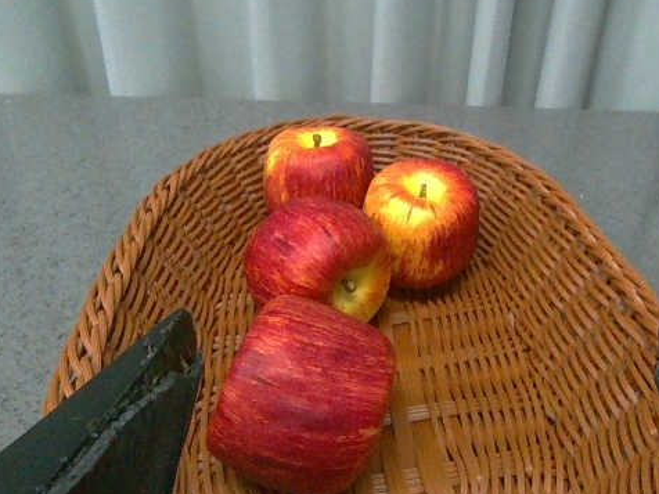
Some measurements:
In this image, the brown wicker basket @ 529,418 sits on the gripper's right.
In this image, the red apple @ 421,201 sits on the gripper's right.
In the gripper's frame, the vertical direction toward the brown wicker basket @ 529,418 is down.
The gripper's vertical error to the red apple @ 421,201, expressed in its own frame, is 7.8 centimetres down.
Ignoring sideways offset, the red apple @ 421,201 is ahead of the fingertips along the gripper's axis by 17.6 centimetres.
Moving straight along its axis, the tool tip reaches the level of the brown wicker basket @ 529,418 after 8.8 centimetres.
